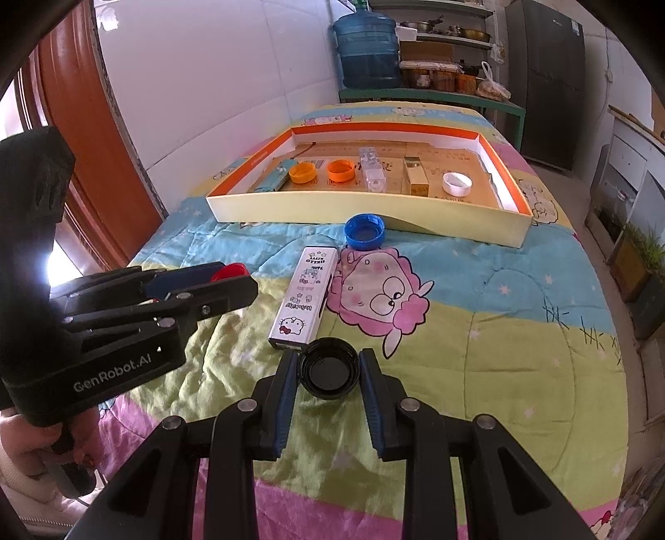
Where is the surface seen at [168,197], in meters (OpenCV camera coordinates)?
(-0.227, -0.132, 0.290)

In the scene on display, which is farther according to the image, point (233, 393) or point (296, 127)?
point (296, 127)

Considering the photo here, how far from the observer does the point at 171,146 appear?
0.877ft

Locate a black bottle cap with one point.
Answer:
[329,369]

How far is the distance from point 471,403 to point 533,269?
12.3cm

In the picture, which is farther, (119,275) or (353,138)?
(353,138)

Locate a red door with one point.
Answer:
(83, 146)

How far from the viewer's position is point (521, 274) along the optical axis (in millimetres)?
152

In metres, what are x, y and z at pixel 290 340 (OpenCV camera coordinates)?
(-0.022, 0.027, 0.138)

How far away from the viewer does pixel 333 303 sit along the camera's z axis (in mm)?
163

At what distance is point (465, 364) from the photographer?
0.402ft

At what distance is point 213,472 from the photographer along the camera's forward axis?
4.8 cm

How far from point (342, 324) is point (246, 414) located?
8.9 cm

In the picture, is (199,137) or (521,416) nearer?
(521,416)

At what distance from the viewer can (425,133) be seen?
303 mm

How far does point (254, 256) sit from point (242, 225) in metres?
0.057

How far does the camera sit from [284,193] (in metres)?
0.199

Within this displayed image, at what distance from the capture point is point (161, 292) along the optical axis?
0.442 ft

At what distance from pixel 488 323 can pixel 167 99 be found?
0.447m
